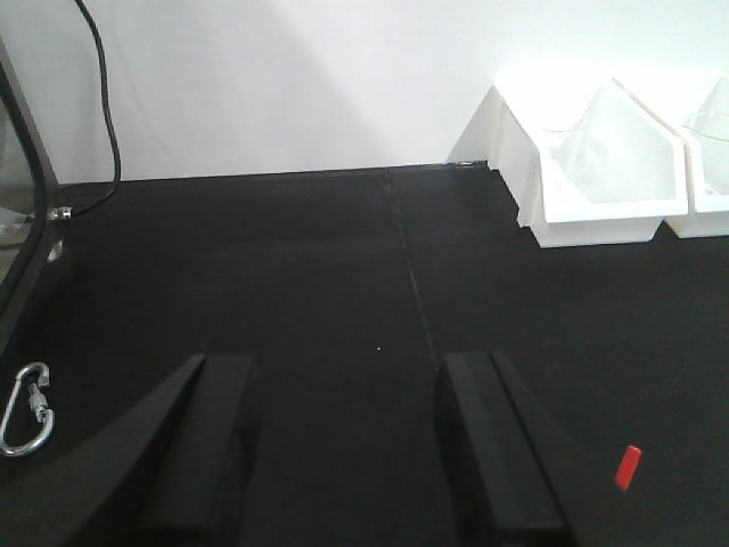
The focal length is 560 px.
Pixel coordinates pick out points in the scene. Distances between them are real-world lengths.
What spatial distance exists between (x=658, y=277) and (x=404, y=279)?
267 mm

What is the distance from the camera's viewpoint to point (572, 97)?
739 millimetres

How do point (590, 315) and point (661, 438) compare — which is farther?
point (590, 315)

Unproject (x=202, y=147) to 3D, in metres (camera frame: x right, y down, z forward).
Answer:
(-0.199, -0.134, 0.754)

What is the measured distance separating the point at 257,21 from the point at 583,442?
556mm

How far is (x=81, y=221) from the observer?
701 millimetres

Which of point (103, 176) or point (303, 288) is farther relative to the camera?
point (103, 176)

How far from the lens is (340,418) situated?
0.467 meters

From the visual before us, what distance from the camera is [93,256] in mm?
644

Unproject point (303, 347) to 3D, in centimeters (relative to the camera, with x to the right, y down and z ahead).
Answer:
(-4.5, 9.4, 53.1)

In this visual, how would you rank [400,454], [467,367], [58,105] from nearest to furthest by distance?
1. [467,367]
2. [400,454]
3. [58,105]

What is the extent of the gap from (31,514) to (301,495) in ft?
1.254

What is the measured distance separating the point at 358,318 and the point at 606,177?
1.218 ft

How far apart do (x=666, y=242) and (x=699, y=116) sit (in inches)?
9.09

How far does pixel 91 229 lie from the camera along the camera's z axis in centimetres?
68.7

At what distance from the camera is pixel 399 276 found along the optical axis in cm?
60.8

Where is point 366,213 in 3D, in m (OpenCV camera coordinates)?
(0.019, -0.042, 0.702)

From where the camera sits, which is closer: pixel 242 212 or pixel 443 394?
pixel 443 394

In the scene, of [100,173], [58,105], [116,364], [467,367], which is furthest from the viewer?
[100,173]

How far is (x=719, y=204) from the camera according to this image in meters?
0.596

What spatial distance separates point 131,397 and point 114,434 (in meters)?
0.442

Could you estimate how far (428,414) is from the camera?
0.470 m

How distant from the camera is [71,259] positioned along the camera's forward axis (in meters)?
0.642
